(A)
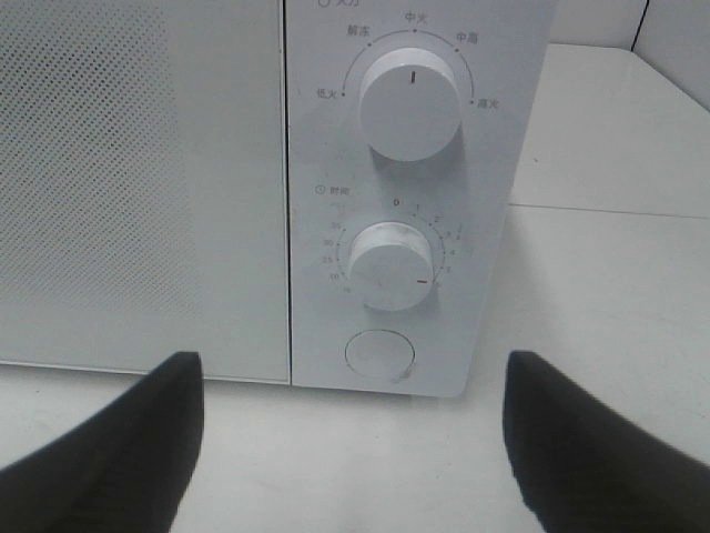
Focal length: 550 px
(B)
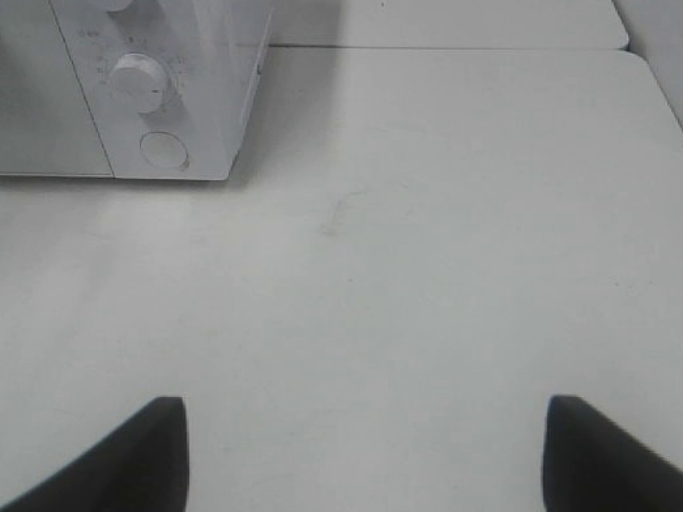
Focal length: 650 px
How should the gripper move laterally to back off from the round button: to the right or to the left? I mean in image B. right
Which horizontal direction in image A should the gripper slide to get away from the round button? left
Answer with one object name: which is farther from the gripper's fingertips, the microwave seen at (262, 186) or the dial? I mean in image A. the microwave
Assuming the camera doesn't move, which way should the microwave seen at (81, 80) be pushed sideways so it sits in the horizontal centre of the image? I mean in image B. right
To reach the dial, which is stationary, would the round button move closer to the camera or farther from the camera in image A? closer
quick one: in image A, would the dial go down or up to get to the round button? down
